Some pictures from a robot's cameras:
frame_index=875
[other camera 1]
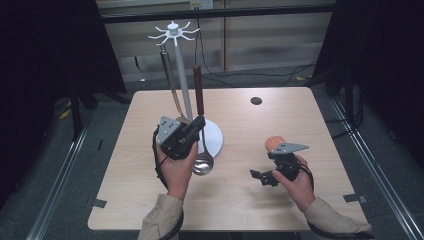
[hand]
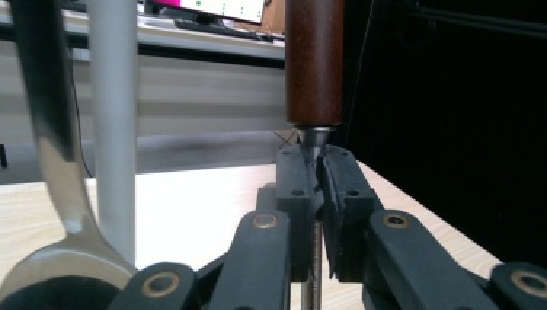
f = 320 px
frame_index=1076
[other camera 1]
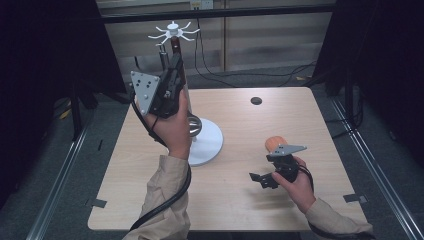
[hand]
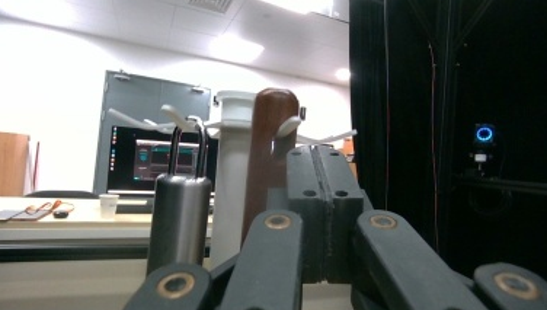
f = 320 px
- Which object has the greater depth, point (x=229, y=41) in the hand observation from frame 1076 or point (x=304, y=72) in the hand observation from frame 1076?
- point (x=304, y=72) in the hand observation from frame 1076
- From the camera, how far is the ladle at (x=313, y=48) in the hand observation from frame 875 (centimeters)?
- 9.7cm
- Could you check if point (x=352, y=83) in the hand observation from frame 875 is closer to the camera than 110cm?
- no
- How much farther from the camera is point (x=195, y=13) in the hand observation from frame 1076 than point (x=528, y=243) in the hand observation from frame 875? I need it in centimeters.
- 245.4cm
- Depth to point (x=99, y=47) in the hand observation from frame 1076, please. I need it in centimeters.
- 395.7cm
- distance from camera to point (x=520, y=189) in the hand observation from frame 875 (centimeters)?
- 99.6cm
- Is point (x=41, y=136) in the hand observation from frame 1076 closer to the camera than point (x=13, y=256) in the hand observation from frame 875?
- no
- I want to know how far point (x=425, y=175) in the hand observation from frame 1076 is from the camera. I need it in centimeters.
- 136.0cm
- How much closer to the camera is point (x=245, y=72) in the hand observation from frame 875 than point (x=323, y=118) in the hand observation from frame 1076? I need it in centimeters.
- 336.0cm
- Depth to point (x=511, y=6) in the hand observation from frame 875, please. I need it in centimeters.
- 99.1cm
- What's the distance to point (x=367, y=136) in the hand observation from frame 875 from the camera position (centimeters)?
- 159.3cm
